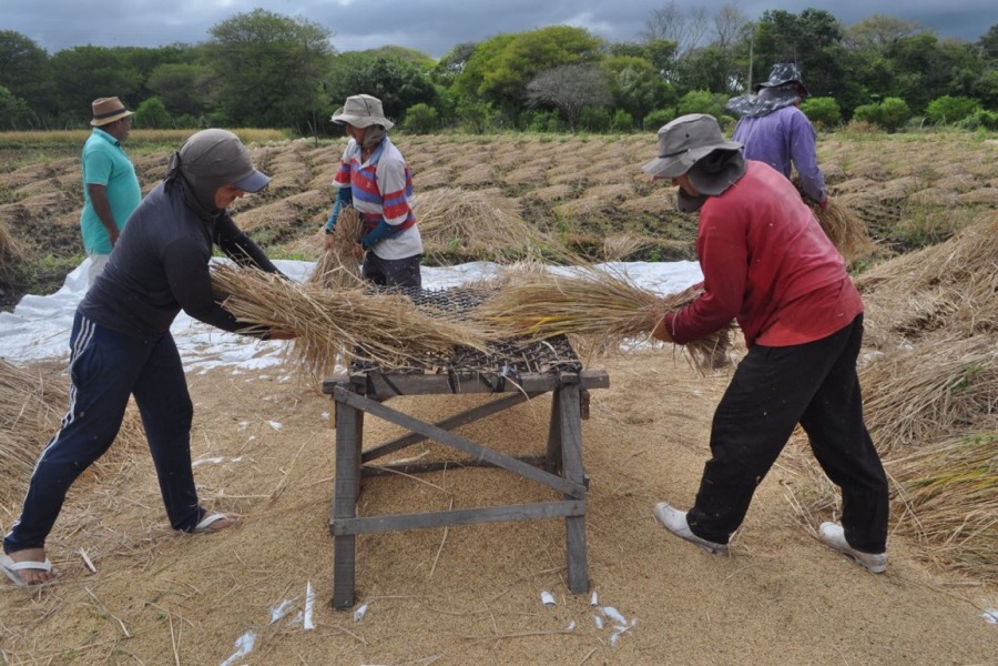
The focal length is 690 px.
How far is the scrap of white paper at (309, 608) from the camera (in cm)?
219.1
